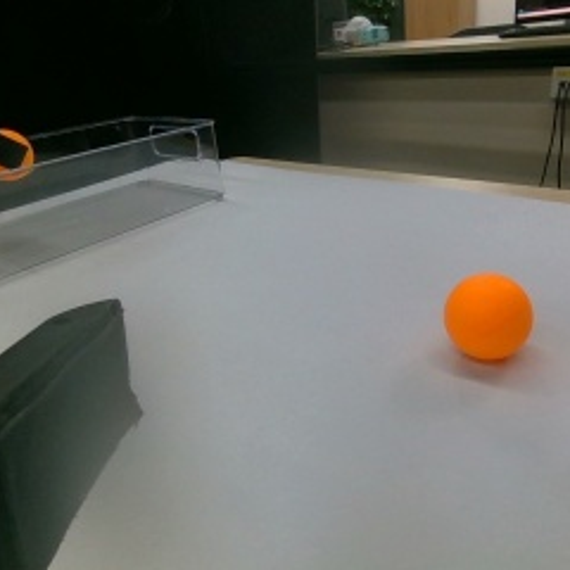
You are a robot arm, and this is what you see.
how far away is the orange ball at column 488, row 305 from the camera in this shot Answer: 8.8 in.
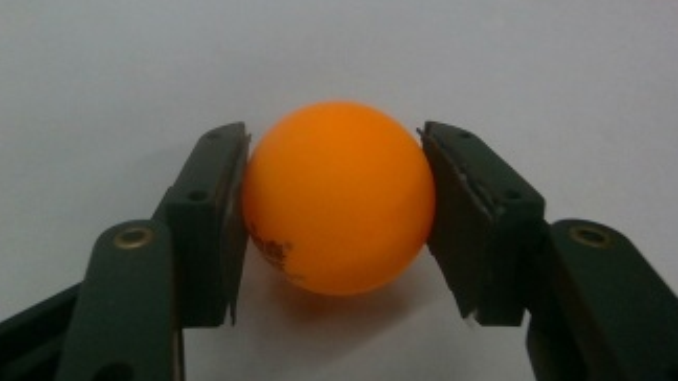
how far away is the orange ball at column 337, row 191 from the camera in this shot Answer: 2.9 in.
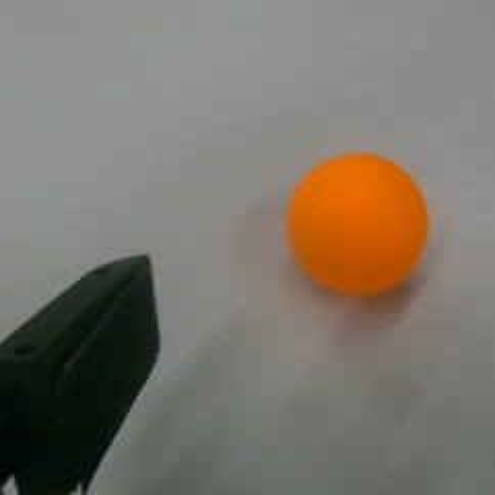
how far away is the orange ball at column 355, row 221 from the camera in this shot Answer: 4.4 in.
